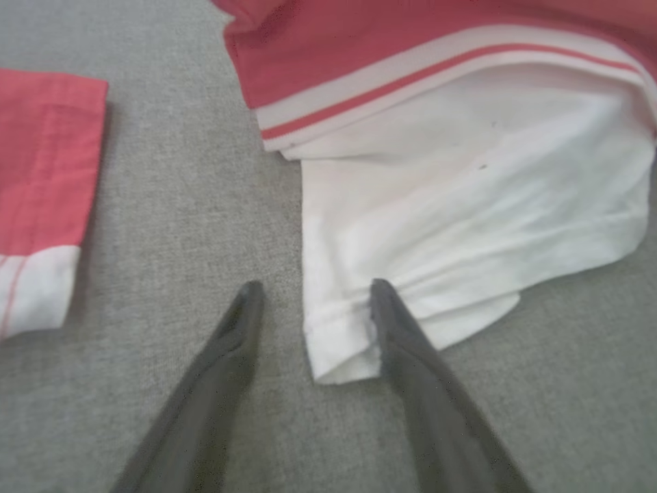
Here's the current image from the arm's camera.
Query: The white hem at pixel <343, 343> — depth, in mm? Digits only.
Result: 91
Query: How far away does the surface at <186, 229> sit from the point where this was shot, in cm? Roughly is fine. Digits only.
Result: 11
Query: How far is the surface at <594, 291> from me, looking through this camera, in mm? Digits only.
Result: 120
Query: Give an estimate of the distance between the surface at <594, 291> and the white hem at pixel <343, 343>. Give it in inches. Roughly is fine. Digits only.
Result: 4
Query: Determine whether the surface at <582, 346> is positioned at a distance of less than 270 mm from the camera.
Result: yes
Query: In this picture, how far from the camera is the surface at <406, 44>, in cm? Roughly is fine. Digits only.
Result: 10
